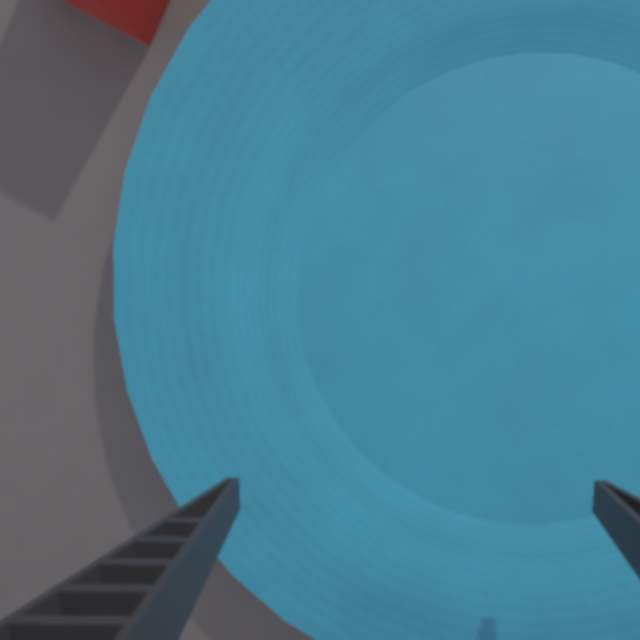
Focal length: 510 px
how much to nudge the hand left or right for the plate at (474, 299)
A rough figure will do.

right by 2 cm

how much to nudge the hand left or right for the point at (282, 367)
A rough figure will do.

left by 4 cm

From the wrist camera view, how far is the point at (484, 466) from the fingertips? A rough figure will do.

about 4 cm

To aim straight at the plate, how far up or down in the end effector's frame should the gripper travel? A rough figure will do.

up by 5 cm

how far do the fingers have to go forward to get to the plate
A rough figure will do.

about 4 cm

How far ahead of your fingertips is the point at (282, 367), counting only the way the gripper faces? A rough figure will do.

about 4 cm

